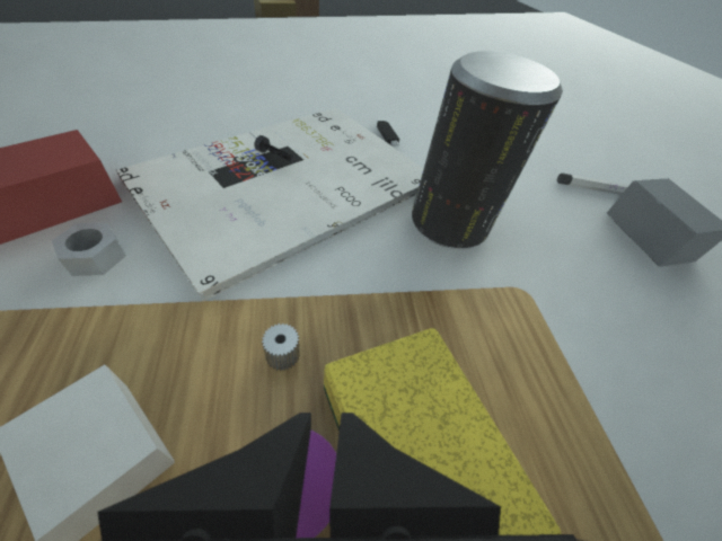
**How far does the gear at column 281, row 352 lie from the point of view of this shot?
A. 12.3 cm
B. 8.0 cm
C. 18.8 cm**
C

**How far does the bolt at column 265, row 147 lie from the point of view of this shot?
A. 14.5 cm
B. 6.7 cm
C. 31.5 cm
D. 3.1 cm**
C

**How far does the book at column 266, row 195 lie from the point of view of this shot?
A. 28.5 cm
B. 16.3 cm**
A

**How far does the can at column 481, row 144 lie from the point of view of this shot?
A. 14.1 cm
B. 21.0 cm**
B

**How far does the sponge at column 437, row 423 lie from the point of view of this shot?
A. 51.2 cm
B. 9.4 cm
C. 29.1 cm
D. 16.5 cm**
D

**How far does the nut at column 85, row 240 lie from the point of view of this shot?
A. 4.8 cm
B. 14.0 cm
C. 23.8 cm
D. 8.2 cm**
C

